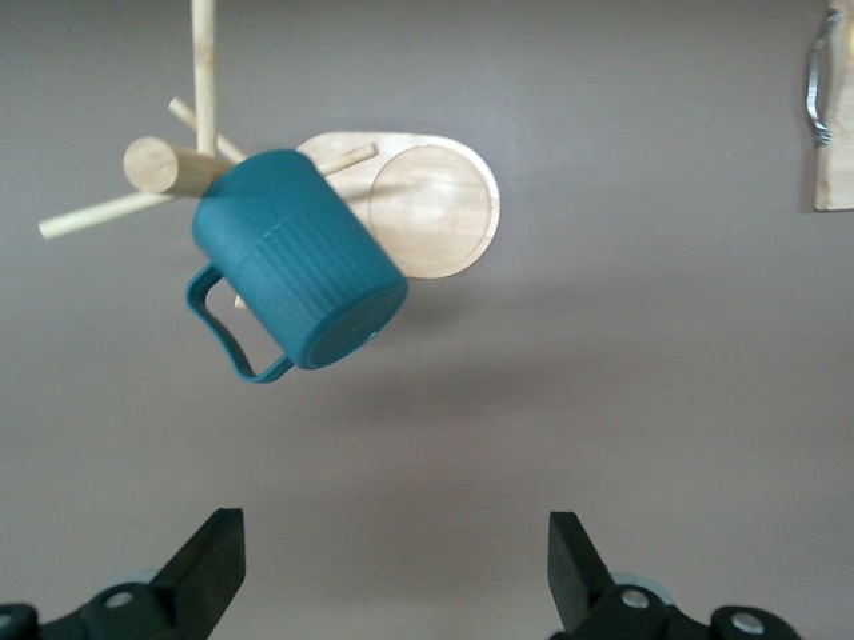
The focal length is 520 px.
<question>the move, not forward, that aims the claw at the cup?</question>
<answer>Left by 0.067m / up by 0.100m</answer>
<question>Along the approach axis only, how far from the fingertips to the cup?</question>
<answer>0.105m</answer>
